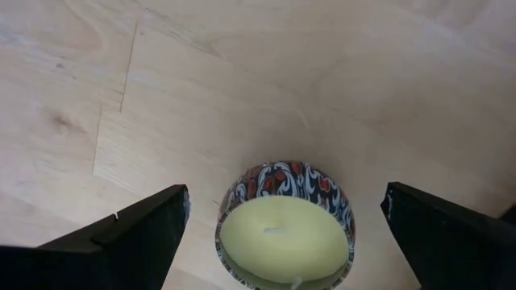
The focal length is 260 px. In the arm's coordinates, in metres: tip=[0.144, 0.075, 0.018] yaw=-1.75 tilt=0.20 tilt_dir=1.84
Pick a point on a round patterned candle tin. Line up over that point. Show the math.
Round patterned candle tin: pixel (285, 178)
Where the gripper would land: (285, 191)
Error right in the picture ≈ 0.000 m
Error up in the picture ≈ 0.005 m
Picture right, in the arm's axes = (cos(yaw), sin(yaw)) = (cos(-1.75), sin(-1.75)) = (-0.178, -0.984)
Picture up, in the arm's axes = (-sin(yaw), cos(yaw)) = (0.984, -0.178)
Move = error right × picture right + error up × picture up = 0.000 × (-0.178, -0.984) + 0.005 × (0.984, -0.178) = (0.005, -0.001) m
Target = tip + move = (0.144, 0.075) + (0.005, -0.001) = (0.149, 0.074) m
Distance to move = √(0.005² + (-0.001)²) = 0.005 m
Already lined up (within 0.02 m)? 0.005 < 0.02, so yes
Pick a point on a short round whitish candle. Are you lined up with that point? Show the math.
Short round whitish candle: pixel (285, 230)
Where the gripper would land: (285, 191)
Error right in the picture ≈ 0.002 m
Error up in the picture ≈ -0.015 m
Picture right, in the arm's axes = (cos(yaw), sin(yaw)) = (cos(-1.75), sin(-1.75)) = (-0.178, -0.984)
Picture up, in the arm's axes = (-sin(yaw), cos(yaw)) = (0.984, -0.178)
Move = error right × picture right + error up × picture up = 0.002 × (-0.178, -0.984) + (-0.015) × (0.984, -0.178) = (-0.015, 0.001) m
Target = tip + move = (0.144, 0.075) + (-0.015, 0.001) = (0.129, 0.076) m
Distance to move = √((-0.015)² + 0.001²) = 0.015 m
Lined up (within 0.02 m)? 0.015 < 0.02, so yes
